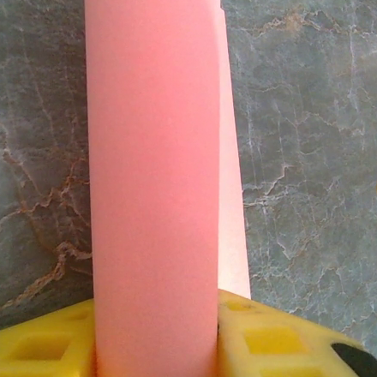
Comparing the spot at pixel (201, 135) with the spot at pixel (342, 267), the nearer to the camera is the spot at pixel (201, 135).
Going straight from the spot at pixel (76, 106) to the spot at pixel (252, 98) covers 8.0 cm.
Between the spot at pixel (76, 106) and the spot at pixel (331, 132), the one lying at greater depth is the spot at pixel (331, 132).
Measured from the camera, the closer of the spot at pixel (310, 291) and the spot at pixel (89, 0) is the spot at pixel (89, 0).
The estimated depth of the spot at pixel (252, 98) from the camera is 14.3 cm.
